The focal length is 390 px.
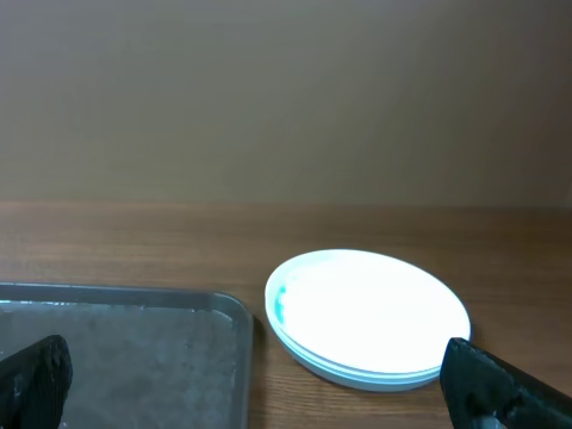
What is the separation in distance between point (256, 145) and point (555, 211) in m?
0.50

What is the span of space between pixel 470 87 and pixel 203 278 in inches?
17.93

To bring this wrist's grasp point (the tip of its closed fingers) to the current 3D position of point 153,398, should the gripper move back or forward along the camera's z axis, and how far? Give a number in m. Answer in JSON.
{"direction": "forward", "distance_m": 0.194}

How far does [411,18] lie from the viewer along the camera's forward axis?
0.52 metres

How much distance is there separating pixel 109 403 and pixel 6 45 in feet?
1.61

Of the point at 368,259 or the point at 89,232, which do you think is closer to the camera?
the point at 368,259

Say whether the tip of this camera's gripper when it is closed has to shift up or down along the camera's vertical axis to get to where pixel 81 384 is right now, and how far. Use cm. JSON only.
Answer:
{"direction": "down", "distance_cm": 10.1}

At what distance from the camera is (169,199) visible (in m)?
0.61

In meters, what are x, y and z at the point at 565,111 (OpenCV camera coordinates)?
(0.409, -0.151, 0.595)

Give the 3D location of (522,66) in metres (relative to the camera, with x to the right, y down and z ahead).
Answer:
(0.328, -0.207, 0.560)

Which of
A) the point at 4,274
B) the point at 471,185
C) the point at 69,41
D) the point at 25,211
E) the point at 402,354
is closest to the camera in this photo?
the point at 402,354

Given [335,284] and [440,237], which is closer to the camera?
[335,284]

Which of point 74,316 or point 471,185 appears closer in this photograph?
point 74,316

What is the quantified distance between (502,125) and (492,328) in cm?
34.0

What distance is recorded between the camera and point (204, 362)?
32.4 cm

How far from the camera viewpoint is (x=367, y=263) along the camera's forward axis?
0.45m

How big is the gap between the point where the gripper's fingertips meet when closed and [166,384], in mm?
246

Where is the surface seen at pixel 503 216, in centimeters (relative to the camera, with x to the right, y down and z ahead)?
(34.1, 0.3, 63.3)

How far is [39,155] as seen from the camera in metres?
0.56

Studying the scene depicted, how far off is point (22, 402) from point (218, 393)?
0.25 meters

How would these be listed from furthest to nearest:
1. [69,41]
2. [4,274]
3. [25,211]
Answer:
[25,211], [69,41], [4,274]

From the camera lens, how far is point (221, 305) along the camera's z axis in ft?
1.25

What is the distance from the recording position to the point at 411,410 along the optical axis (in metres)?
0.30

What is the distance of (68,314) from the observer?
36.4 cm

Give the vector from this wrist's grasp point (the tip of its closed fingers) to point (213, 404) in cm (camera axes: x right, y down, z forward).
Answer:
(-4.7, 10.9, 19.4)

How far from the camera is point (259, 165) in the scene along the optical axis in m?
0.59

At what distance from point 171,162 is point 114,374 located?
13.81 inches
